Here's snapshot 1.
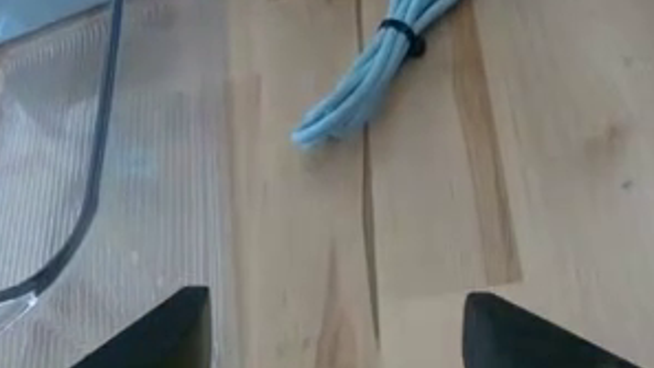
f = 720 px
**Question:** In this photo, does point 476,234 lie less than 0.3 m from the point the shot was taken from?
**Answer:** yes

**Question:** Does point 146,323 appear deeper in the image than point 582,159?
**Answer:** no

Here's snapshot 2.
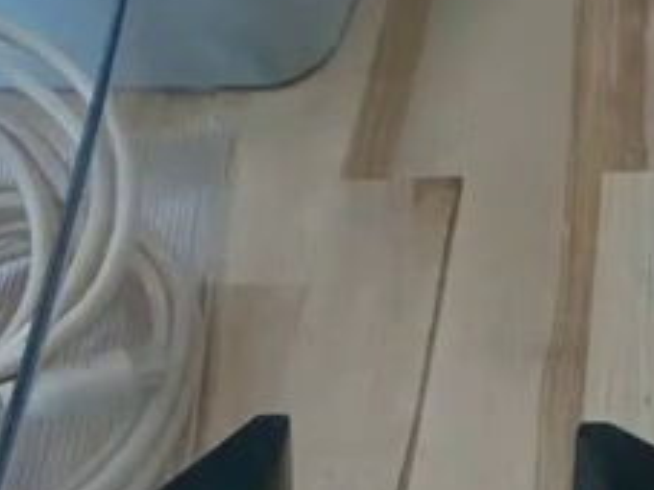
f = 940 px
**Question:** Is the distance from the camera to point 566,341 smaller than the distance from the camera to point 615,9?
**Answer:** yes

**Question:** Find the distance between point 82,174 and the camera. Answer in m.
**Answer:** 0.274

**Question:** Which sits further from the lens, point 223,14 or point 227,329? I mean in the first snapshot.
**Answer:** point 223,14

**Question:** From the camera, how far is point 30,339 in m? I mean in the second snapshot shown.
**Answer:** 0.245

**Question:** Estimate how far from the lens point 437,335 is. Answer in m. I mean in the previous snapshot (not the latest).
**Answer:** 0.208

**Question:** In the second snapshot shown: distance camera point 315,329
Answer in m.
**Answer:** 0.280

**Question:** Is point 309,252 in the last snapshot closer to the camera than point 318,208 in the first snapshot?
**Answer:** no

